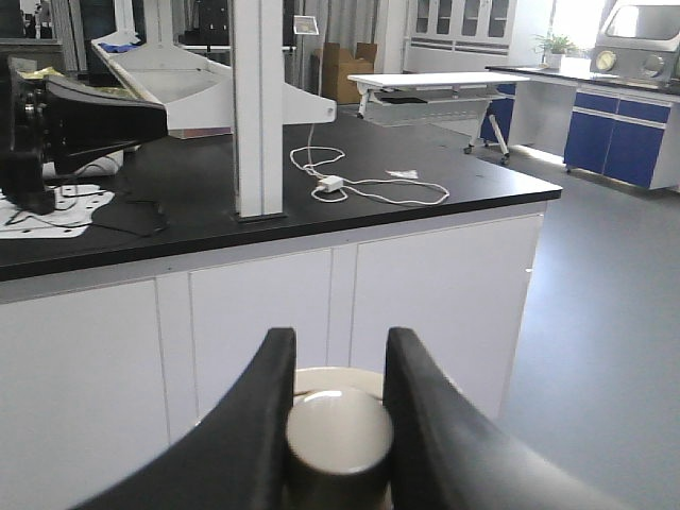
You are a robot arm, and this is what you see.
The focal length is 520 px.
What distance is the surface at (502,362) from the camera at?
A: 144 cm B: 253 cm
A
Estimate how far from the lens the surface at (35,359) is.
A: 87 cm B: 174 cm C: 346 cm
A
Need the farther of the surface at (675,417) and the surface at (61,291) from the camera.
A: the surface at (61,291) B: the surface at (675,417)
B
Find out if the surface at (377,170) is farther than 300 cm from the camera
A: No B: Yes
A
